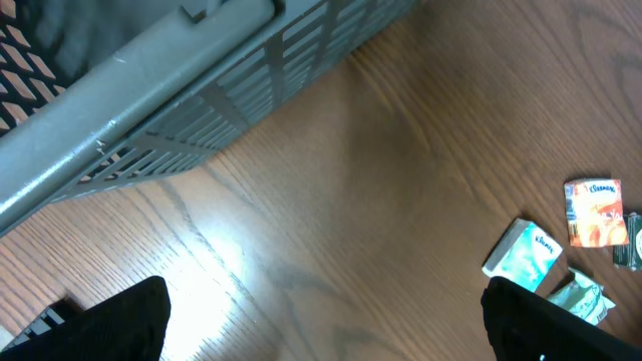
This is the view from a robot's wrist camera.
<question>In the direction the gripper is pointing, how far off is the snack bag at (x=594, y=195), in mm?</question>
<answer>About 242 mm, forward only.</answer>
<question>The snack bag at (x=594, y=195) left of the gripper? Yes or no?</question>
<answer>no</answer>
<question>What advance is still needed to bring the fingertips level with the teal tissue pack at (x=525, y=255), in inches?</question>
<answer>Approximately 8.0 in.</answer>
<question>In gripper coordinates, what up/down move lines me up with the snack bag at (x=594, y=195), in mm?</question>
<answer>The TCP, moving up or down in the gripper's frame to center on the snack bag at (x=594, y=195), needs to go 97 mm down.</answer>
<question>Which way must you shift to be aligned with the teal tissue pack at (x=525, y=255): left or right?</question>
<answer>From what I can see, right.</answer>
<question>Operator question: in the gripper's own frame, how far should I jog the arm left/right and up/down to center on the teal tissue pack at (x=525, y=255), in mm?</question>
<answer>Move 215 mm to the right and 150 mm down.</answer>
